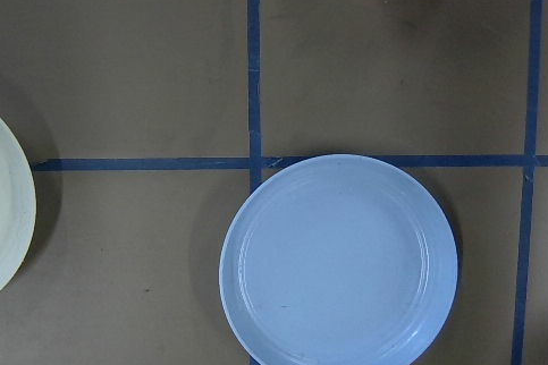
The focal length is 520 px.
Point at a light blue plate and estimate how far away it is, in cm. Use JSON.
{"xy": [338, 272], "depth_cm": 46.1}
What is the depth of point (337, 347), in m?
0.47
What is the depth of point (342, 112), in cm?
44.8
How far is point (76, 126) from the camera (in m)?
0.44
